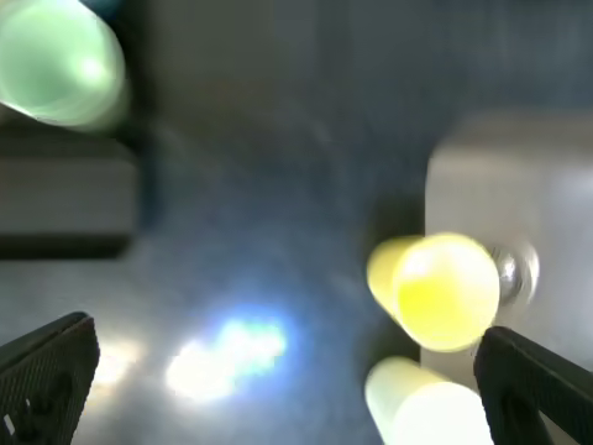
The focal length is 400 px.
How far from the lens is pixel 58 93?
9.22 inches

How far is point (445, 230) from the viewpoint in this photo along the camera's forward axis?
376 mm

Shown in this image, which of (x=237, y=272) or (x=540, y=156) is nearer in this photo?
(x=237, y=272)

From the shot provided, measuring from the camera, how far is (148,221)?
0.315 m

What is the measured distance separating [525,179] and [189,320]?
0.335 meters

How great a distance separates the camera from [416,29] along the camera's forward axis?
0.367 metres

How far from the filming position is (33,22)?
0.727 ft

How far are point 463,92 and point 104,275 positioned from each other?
0.353 m

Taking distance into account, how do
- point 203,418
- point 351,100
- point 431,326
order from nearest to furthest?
point 431,326 < point 203,418 < point 351,100

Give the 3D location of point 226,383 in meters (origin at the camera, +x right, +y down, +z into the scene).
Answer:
(-0.058, 0.134, 0.328)

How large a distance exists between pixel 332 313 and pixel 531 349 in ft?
0.911

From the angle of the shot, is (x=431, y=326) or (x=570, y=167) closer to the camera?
(x=431, y=326)

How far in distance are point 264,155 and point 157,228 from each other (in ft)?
0.352

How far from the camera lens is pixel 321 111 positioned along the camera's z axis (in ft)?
1.140

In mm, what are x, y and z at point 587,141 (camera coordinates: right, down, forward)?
(282, -79, 410)

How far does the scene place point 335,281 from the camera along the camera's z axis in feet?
1.153

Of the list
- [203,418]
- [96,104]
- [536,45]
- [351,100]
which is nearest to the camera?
[96,104]

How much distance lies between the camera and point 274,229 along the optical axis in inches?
13.35

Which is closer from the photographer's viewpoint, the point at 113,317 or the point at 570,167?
the point at 113,317

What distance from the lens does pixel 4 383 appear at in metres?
0.070

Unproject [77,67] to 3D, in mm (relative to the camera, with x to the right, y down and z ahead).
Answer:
(-137, -97, 238)

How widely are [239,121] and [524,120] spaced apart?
0.269 metres

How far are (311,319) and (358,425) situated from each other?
103 mm
